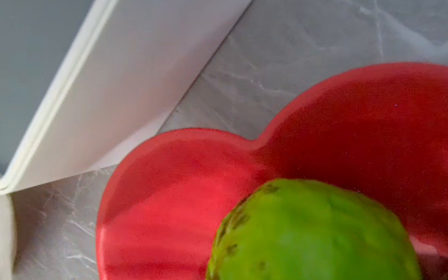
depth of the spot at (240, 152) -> The distance between the camera and the spot at (240, 152) comes out to 0.107 m.
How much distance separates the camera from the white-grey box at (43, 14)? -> The white-grey box at (43, 14) sits 0.131 m from the camera.
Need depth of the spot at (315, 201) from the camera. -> Measured from the camera, the spot at (315, 201) is 0.088 m away.
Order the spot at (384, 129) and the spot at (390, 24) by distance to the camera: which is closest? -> Comparing the spot at (384, 129) with the spot at (390, 24), the nearer to the camera is the spot at (384, 129).
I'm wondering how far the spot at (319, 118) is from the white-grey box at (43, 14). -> The distance of the white-grey box at (43, 14) from the spot at (319, 118) is about 0.092 m.
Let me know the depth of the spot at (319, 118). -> Relative to the camera, the spot at (319, 118) sits at a depth of 0.093 m.
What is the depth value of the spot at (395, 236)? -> The camera is separated from the spot at (395, 236) by 0.088 m.
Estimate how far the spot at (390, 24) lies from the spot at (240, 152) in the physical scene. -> The spot at (240, 152) and the spot at (390, 24) are 0.071 m apart.
